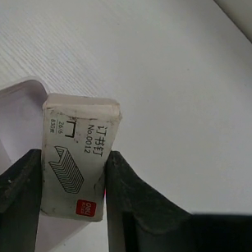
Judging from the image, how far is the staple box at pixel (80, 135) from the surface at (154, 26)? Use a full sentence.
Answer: The estimated distance from the surface at (154, 26) to the staple box at pixel (80, 135) is 188 millimetres.
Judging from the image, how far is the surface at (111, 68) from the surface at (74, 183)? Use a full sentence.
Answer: The estimated distance from the surface at (74, 183) to the surface at (111, 68) is 157 millimetres.
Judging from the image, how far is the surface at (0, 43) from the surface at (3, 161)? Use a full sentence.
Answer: The estimated distance from the surface at (3, 161) to the surface at (0, 43) is 94 millimetres.
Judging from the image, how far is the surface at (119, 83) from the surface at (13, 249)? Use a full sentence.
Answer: The estimated distance from the surface at (13, 249) to the surface at (119, 83) is 199 millimetres.
